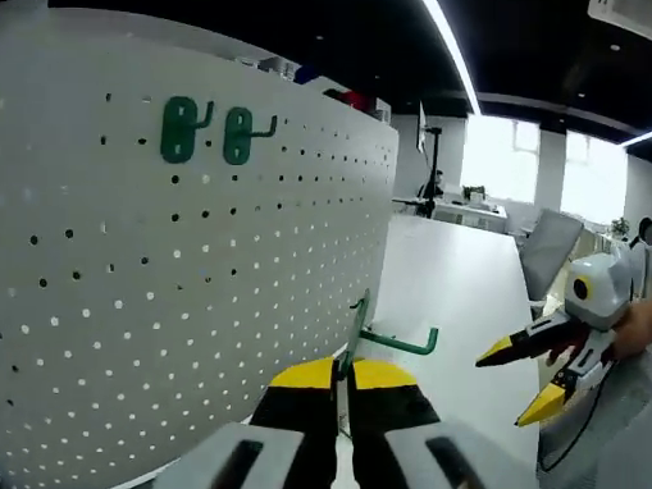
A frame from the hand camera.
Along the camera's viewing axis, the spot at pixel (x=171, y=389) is 18.1 cm out.
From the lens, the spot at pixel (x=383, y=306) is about 60.8 cm away.
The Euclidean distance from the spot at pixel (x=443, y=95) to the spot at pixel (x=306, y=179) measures 511.6 cm.
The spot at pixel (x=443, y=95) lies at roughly 407.3 cm from the camera.
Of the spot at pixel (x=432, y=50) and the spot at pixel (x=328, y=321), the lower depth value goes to the spot at pixel (x=328, y=321).
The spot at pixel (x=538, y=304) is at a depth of 76.8 cm.
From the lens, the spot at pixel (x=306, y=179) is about 26.7 cm away.
